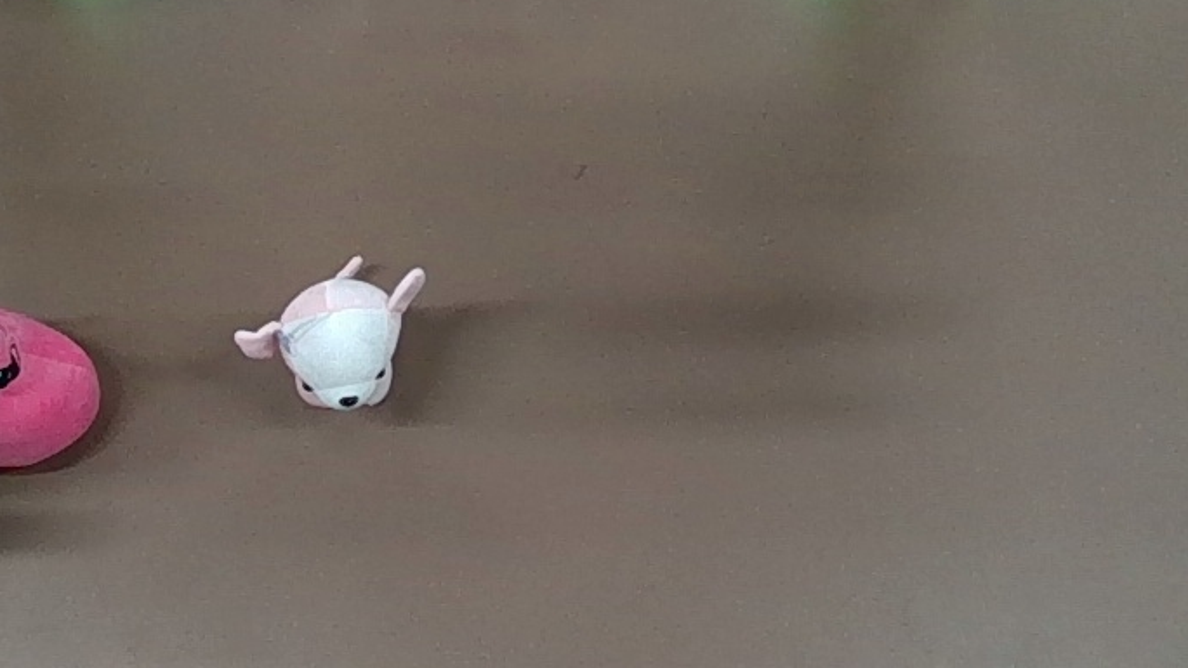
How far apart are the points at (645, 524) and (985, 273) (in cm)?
43.7
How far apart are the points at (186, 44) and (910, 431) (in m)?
0.85
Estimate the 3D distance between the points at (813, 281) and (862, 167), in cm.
14.6
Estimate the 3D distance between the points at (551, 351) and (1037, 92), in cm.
60.3
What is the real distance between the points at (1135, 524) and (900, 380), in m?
0.24
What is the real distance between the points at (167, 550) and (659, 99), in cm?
68.4
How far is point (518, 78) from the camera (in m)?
1.23
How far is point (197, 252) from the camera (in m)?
1.17
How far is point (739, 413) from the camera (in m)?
1.10
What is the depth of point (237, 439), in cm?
109.9
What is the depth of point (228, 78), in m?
1.24
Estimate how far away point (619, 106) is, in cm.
122.0
